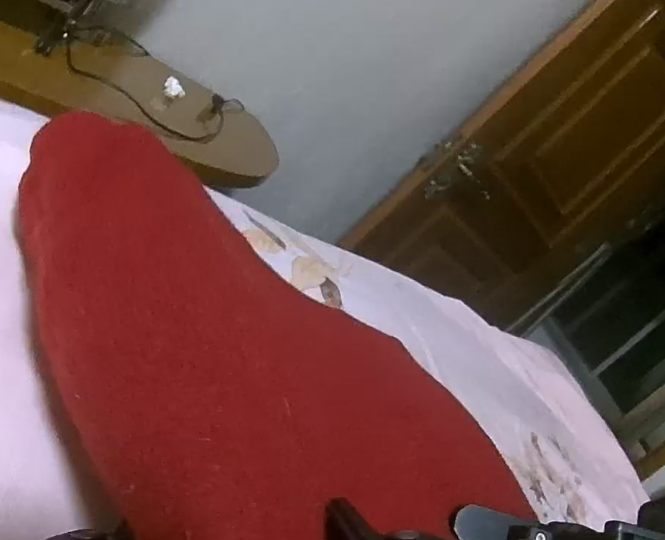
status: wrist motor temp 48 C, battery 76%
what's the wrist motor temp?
48 C

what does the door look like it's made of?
brown wood

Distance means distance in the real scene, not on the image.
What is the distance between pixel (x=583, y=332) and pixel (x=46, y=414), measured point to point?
3765 mm

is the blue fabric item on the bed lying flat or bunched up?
The big fabric item on the bed is red, not blue.

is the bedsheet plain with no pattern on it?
no, it has a printed pattern

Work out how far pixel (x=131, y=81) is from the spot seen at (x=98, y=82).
94 mm

